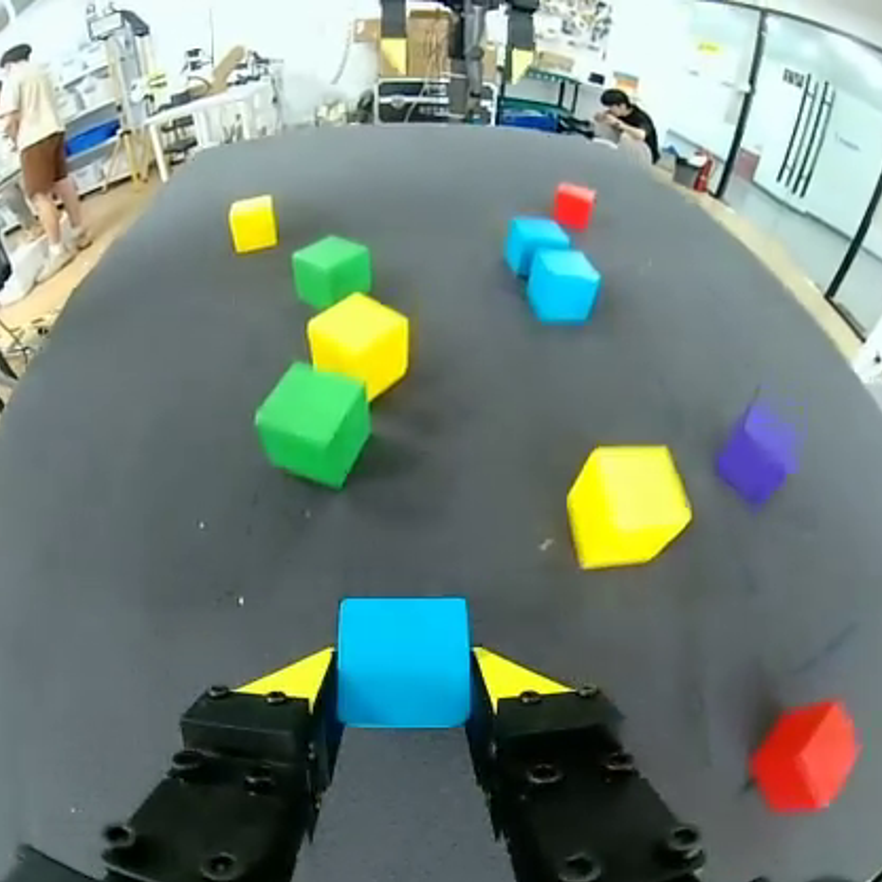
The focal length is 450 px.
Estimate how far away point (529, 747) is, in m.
0.07
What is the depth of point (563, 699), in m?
0.07
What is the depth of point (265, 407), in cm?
14.7
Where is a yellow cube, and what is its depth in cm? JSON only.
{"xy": [629, 508], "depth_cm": 13.0}
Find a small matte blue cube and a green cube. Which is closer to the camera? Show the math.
Small matte blue cube: at (402, 650), depth ≈ 9.4 cm
Green cube: at (314, 424), depth ≈ 14.4 cm
Depths: 9.4 < 14.4
Closer to the camera: small matte blue cube
